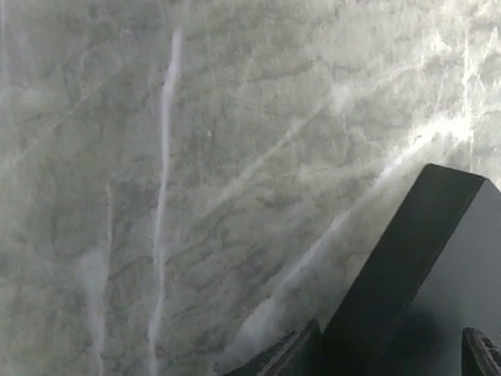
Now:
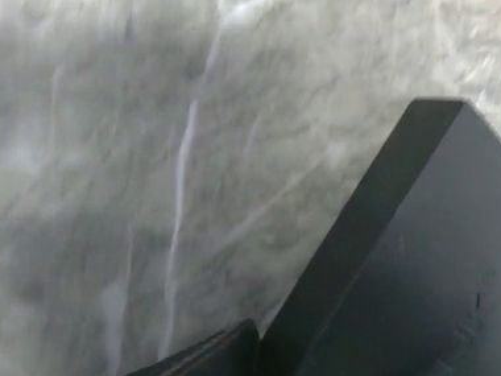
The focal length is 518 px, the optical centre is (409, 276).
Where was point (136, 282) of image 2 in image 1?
[119, 248]
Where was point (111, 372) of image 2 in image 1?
[96, 351]
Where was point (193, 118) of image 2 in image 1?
[177, 50]
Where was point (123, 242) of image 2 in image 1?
[101, 200]
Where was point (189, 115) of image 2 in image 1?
[172, 47]
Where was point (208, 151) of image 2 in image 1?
[197, 91]
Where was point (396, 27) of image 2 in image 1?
out of view
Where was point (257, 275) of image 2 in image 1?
[256, 236]
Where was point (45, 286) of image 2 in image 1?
[10, 255]
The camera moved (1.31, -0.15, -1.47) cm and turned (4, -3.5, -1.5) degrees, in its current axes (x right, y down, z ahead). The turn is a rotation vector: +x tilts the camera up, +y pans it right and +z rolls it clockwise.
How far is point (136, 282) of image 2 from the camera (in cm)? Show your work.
Match in image 1: (119, 248)
Lens distortion: small
Corrected for the turn = (119, 248) rotated by (-4, 3.5, 1.5) degrees = (160, 278)
Shift in x = 160 − 136 = 24 px
Pixels from centre = 160 − 409 = -249 px
Depth = (focal length × move right − pixels from centre × move ahead) / shift = (518 × 1.31 − (-249) × (-1.47)) / 24 = (678.58 − 366.03) / 24 = 312.55 / 24 = 13.0 cm
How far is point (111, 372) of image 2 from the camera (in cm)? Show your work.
Match in image 1: (96, 351)
Lens distortion: small
Corrected for the turn = (96, 351) rotated by (-4, 3.5, 1.5) degrees = (132, 377)
Shift in x = 132 − 111 = 21 px
Pixels from centre = 132 − 409 = -277 px
Depth = (focal length × move right − pixels from centre × move ahead) / shift = (518 × 1.31 − (-277) × (-1.47)) / 21 = (678.58 − 407.19) / 21 = 271.39 / 21 = 12.9 cm
